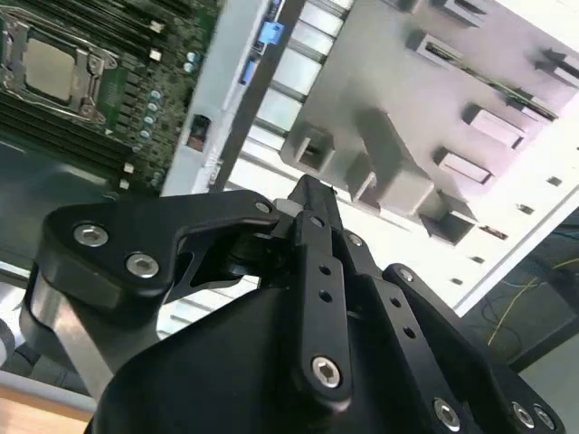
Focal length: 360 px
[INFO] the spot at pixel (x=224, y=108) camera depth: 0.18 m
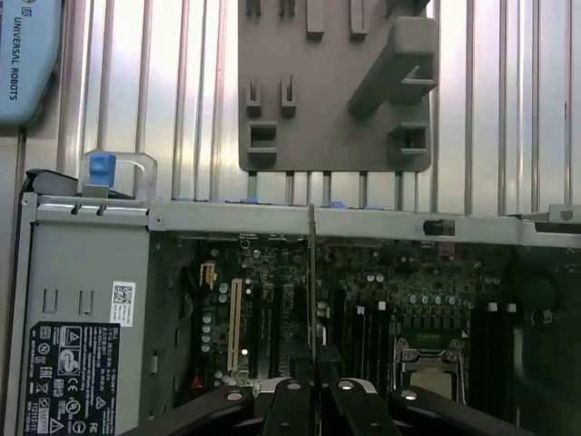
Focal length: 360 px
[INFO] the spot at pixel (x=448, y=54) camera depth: 0.40 m
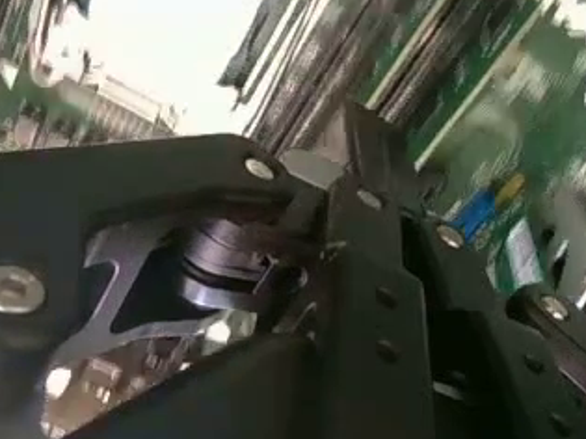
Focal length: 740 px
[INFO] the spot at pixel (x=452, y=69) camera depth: 0.21 m
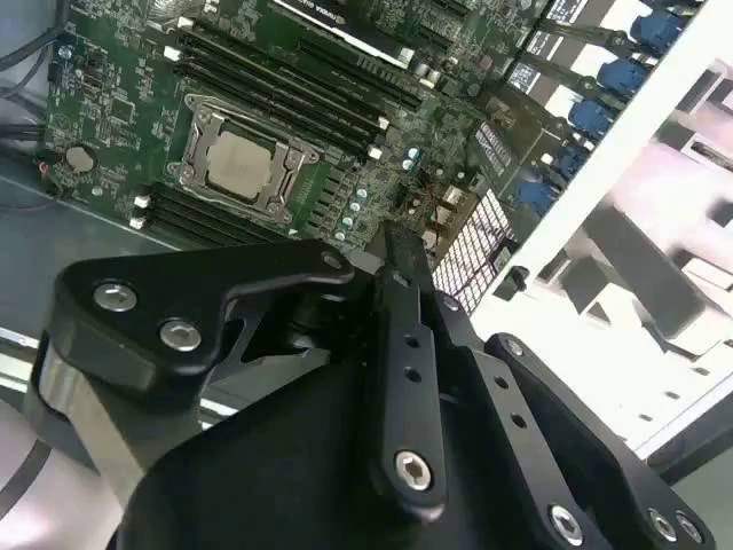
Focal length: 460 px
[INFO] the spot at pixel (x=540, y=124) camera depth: 0.22 m
